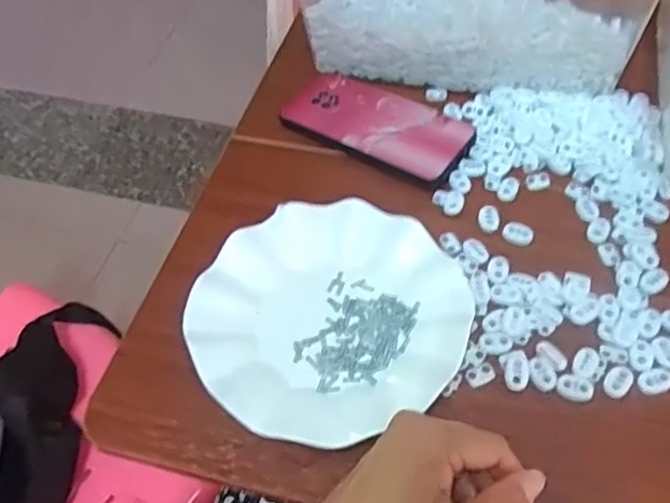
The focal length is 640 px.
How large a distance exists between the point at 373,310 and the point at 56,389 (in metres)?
0.367

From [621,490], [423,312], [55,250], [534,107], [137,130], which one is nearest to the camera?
[621,490]

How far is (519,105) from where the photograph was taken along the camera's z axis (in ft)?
1.837

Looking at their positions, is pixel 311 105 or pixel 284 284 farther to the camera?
pixel 311 105

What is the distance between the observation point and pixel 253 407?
0.405 m

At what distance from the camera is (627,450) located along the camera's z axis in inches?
15.52

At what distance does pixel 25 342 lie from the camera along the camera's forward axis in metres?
0.663

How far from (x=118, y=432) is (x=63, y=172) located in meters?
1.023

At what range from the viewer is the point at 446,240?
1.611 feet

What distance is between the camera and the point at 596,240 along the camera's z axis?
483 mm

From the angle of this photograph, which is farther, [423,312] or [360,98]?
[360,98]

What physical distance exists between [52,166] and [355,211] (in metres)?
1.032

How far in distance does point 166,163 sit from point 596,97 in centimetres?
95.7

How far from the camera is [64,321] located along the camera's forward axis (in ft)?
2.307

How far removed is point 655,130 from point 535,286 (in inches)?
7.63

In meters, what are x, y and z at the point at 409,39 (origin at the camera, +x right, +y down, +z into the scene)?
(0.066, -0.189, 0.568)

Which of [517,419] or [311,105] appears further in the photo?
[311,105]

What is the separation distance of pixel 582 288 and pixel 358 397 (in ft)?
0.565

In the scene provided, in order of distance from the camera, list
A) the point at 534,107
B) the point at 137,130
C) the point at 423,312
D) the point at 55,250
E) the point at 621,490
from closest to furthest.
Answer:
the point at 621,490, the point at 423,312, the point at 534,107, the point at 55,250, the point at 137,130

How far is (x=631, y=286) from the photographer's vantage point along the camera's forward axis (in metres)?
0.453

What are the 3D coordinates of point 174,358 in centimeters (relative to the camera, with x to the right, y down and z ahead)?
(-11.0, 7.3, 43.9)

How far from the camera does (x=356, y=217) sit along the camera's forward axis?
48.5 centimetres

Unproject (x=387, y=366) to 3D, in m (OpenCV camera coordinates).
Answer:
(0.035, 0.077, 0.427)
